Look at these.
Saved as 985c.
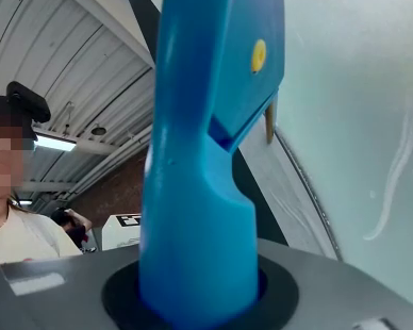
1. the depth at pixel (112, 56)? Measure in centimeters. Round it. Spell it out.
One hundred thirty-five centimetres.
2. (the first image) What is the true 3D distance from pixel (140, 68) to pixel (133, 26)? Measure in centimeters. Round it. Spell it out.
Seventy-four centimetres.
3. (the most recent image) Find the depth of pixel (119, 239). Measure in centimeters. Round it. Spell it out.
Nineteen centimetres.
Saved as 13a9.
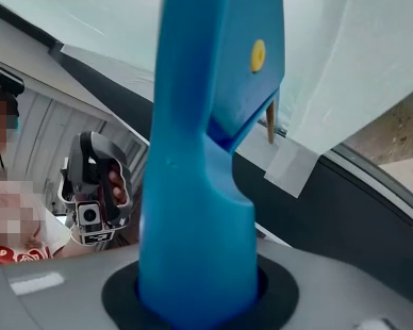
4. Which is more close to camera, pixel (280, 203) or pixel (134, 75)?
Pixel (280, 203).
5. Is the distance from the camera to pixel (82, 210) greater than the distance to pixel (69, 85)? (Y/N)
N.
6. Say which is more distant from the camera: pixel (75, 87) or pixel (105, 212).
Pixel (75, 87).
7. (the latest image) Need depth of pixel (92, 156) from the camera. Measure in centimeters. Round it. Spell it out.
Eighteen centimetres.
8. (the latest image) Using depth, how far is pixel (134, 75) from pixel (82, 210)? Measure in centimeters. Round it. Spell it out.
Twenty-nine centimetres.
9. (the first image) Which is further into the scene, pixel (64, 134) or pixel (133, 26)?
Pixel (64, 134).
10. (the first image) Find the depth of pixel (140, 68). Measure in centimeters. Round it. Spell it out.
One hundred sixty-seven centimetres.
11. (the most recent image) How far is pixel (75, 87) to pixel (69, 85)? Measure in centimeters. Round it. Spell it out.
Six centimetres.
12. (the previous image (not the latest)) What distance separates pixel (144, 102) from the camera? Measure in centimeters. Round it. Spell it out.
Two hundred twenty-seven centimetres.
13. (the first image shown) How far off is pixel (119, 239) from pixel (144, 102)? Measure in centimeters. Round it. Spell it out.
Two hundred forty-eight centimetres.
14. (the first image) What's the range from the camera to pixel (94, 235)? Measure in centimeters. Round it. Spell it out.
Two hundred thirty-eight centimetres.
